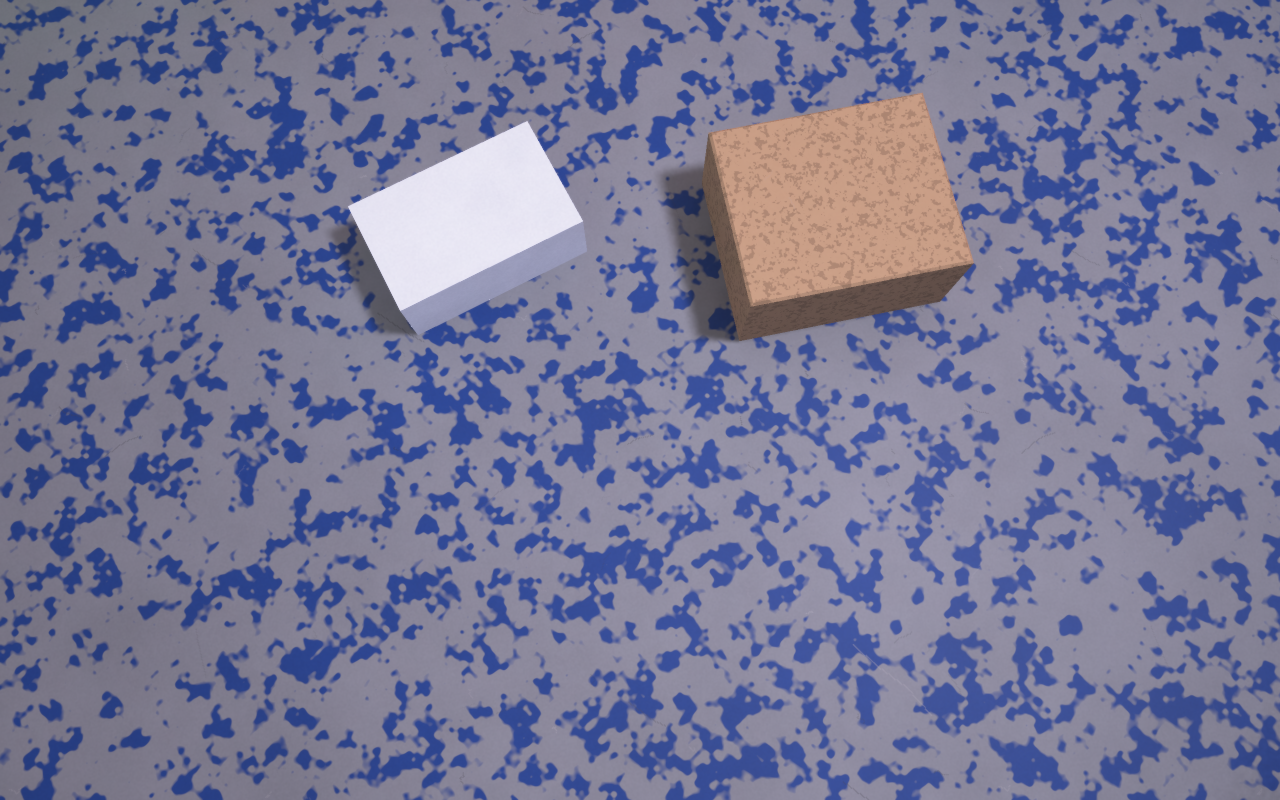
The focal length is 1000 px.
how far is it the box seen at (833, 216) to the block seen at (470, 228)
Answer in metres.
0.108

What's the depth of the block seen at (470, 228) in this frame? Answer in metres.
0.300

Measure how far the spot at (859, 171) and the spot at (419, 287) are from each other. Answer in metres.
0.134

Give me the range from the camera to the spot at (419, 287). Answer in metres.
0.295

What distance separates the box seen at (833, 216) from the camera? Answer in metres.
0.289

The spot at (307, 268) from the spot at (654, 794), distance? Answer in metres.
0.195

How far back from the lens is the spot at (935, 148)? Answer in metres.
0.294

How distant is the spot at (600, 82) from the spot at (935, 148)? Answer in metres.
0.115

